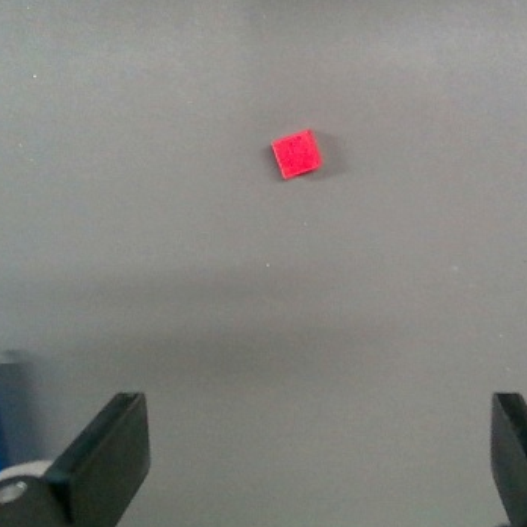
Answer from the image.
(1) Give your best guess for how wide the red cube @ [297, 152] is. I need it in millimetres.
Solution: Probably around 40mm.
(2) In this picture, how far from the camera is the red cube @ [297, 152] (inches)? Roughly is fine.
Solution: 23in from the camera.
